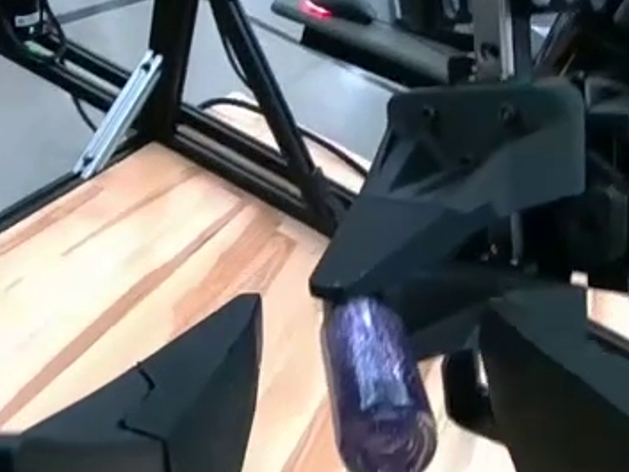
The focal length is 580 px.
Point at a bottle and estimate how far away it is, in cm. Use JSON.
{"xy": [375, 378], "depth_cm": 10.0}
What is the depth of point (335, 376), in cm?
10.6
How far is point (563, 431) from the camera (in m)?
0.077
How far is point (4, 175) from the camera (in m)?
1.708
